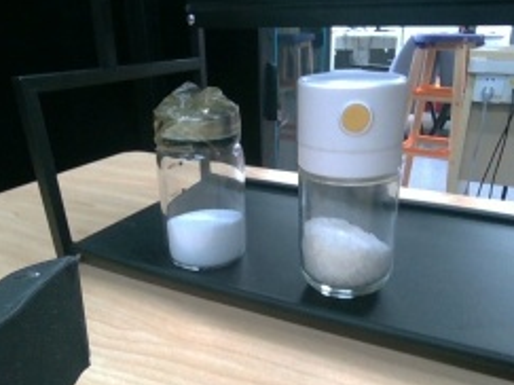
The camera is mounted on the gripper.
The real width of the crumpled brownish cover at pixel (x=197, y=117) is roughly 5.2 centimeters.
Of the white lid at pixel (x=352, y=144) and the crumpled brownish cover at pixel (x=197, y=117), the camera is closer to the white lid.
